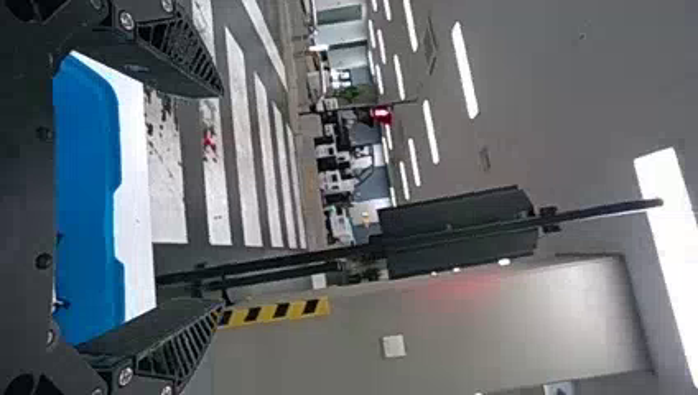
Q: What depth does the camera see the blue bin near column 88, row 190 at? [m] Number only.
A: 0.38
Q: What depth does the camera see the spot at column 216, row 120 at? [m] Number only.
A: 3.01
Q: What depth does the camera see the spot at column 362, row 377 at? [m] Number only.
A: 2.20
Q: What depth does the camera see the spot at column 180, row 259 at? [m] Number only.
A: 2.10
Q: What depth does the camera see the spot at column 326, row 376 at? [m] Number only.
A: 2.21
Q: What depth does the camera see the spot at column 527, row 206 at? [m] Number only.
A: 1.65
